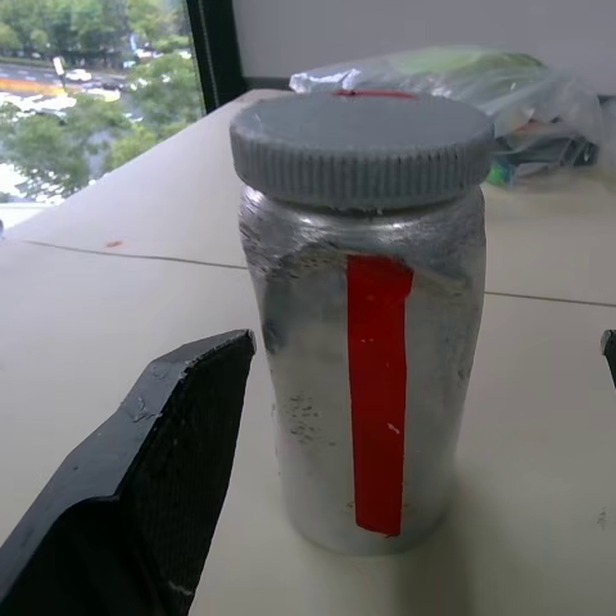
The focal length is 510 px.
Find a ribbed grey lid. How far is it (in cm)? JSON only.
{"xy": [365, 150], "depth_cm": 7.7}
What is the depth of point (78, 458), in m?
0.060
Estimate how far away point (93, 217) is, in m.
0.311
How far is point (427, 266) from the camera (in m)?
0.088
